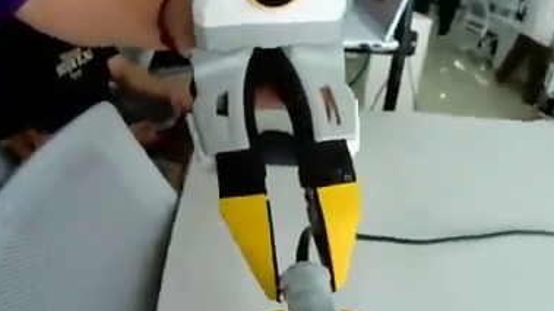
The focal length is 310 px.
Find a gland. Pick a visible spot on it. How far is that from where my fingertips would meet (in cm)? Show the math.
Where the fingertips would meet: pixel (309, 306), depth ≈ 12.5 cm
Gland: pixel (310, 298), depth ≈ 10.9 cm
Forward = object depth − fingertip depth = 10.9 − 12.5 = -1.6 cm
Right of the fingertips ≈ 0.0 cm
Down from the fingertips ≈ -1.2 cm
Total distance = √(forward² + right² + down²) = √((-1.6)² + 0.0² + (-1.2)²) = 2.0 cm
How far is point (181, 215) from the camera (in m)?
0.377
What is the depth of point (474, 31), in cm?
372.0
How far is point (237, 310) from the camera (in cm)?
28.1
